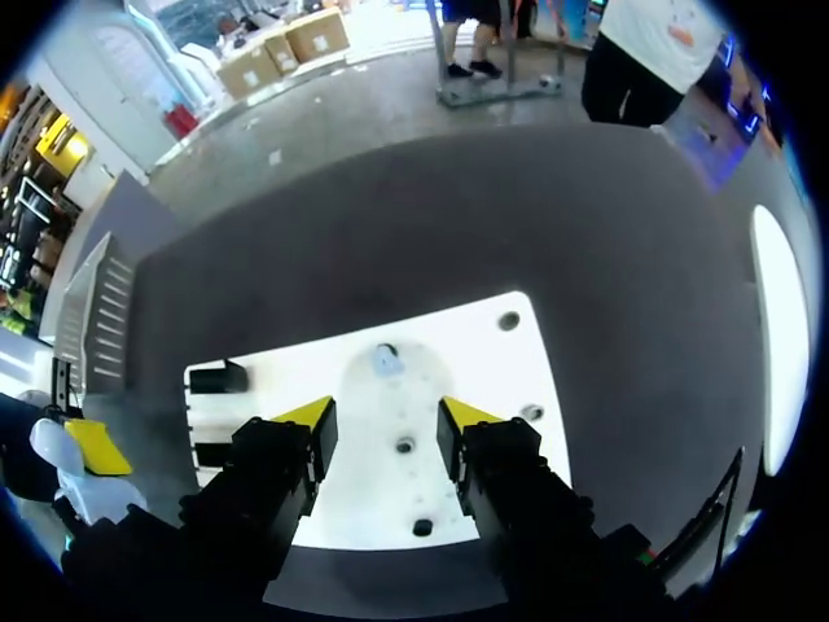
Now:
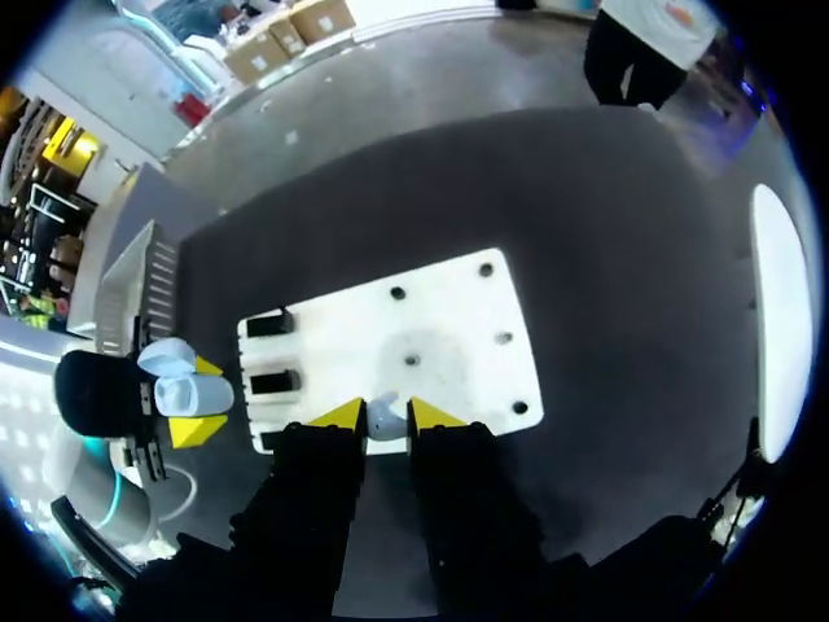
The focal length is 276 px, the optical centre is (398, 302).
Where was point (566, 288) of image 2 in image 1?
[605, 340]
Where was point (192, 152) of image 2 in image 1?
[176, 165]
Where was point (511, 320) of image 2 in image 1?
[541, 387]
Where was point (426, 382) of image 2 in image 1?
[427, 472]
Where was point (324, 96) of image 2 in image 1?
[312, 117]
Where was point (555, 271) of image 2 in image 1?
[592, 319]
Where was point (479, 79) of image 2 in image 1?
[470, 106]
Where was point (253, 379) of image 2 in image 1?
[198, 446]
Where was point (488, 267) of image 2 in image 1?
[513, 317]
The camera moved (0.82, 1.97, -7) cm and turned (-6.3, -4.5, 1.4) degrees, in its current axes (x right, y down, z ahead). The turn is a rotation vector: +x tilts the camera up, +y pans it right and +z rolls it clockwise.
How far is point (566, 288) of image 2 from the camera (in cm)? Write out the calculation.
Match in image 1: (605, 340)
Lens distortion: too large to triangulate
Estimated depth ≈ 21.2 cm
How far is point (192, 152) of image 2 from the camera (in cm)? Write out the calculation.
Match in image 1: (176, 165)
Lens distortion: too large to triangulate
Estimated depth ≈ 200.9 cm
